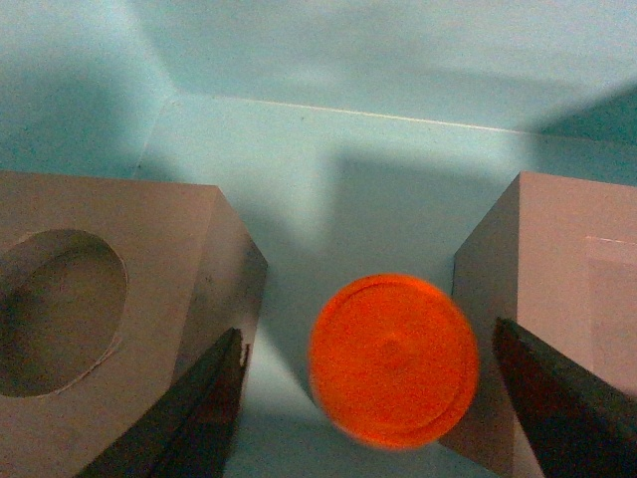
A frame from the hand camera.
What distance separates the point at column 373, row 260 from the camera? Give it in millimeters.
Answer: 206 millimeters
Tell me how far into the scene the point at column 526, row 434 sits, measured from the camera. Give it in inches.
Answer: 3.6 inches
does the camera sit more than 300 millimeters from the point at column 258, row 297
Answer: No
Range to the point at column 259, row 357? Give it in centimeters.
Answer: 19.1 centimeters
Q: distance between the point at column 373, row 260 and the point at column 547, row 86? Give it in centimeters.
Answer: 12.4 centimeters
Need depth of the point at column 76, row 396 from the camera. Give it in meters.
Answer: 0.109 meters
